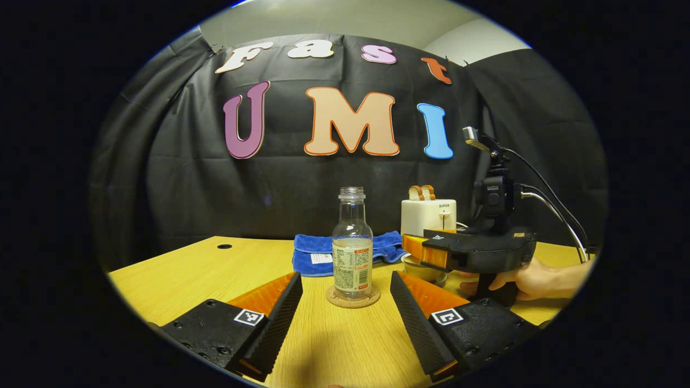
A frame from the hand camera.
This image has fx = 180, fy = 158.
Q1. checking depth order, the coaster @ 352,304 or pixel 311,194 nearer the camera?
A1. It's the coaster @ 352,304.

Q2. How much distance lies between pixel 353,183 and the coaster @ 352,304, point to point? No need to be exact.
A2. Straight line: 45 centimeters.

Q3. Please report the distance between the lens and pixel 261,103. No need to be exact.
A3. It's about 51 centimeters away.

